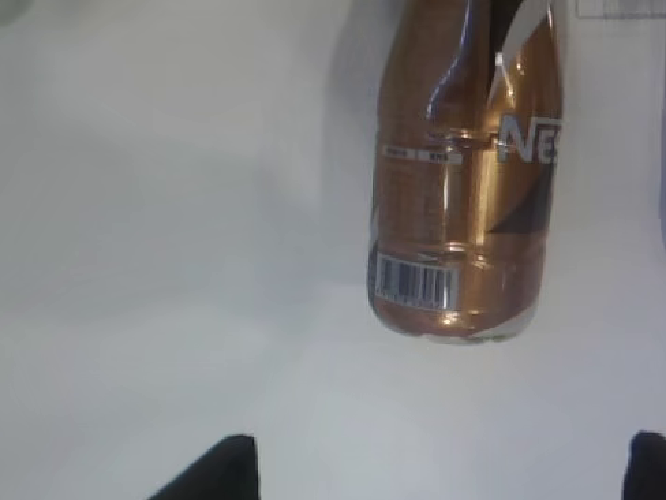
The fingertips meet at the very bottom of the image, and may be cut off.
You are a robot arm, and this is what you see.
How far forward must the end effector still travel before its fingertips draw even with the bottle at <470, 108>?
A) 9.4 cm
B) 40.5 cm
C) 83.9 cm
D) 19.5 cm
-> A
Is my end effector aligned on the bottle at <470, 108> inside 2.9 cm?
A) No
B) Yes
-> A
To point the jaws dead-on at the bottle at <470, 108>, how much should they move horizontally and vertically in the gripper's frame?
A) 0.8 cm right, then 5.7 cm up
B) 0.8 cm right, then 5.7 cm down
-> A
